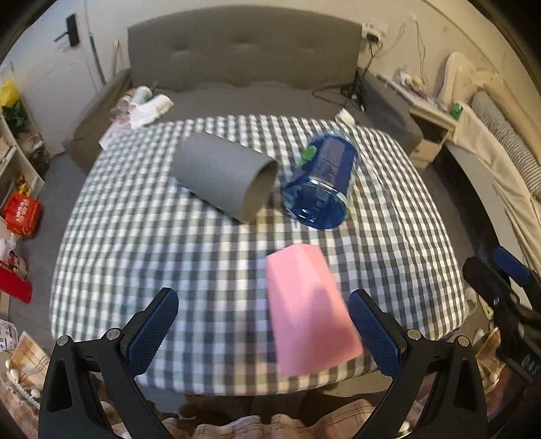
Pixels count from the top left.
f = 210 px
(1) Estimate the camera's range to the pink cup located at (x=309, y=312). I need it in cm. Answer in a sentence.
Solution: Measured from the camera, the pink cup located at (x=309, y=312) is 13 cm away.
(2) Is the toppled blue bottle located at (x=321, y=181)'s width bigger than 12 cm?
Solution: Nope.
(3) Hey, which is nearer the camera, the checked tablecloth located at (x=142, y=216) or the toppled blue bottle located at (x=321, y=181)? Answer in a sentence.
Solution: Depth-wise, of the checked tablecloth located at (x=142, y=216) and the toppled blue bottle located at (x=321, y=181), the nearer is the toppled blue bottle.
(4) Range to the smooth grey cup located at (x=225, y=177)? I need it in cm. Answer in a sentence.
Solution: From the lens, the smooth grey cup located at (x=225, y=177) is about 18 cm away.
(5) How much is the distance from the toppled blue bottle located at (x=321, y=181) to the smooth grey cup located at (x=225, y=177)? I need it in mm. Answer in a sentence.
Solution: A straight line from the toppled blue bottle located at (x=321, y=181) to the smooth grey cup located at (x=225, y=177) would be 84 mm long.
